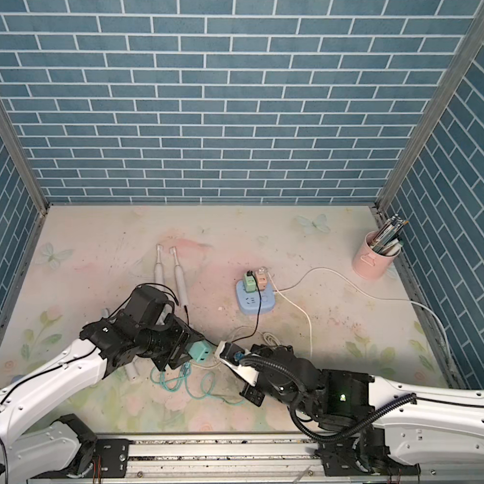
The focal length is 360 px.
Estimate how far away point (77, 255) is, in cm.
109.9
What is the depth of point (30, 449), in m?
0.535
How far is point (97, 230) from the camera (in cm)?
116.9
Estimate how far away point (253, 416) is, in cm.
81.0
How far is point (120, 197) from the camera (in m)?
1.260
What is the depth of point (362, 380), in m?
0.556
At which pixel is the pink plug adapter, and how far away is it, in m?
(262, 273), 0.961 m
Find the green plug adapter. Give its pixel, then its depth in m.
(250, 285), 0.949 m
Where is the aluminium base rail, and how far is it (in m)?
(250, 472), 0.742 m
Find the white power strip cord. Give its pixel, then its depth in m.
(359, 285), 1.036 m
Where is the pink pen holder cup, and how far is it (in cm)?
(376, 251), 100.1 cm
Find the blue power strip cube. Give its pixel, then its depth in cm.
(248, 302), 96.6 cm
